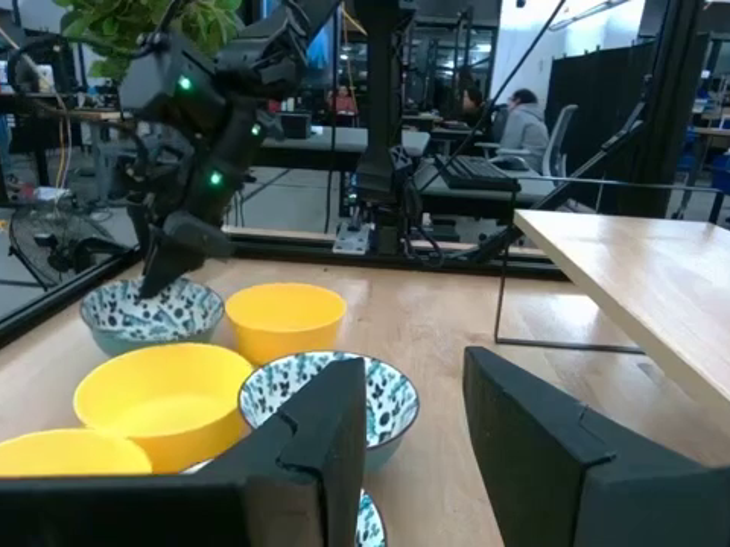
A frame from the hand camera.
Is point (145,357) set back farther from the camera than point (414,260)? Return a boolean. False
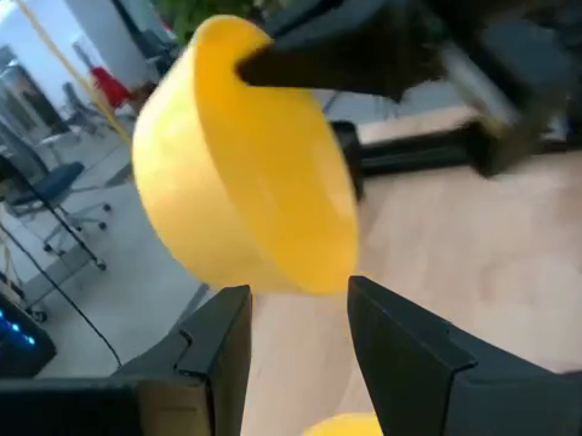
Is point (329,47) set back farther from the camera than point (560,22)? Return a boolean. False
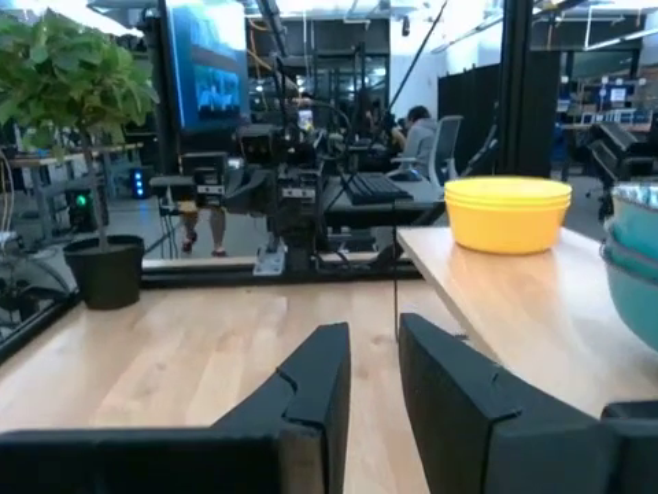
Is point (58,106) set back farther from the camera than point (618,30)? Return a boolean. False
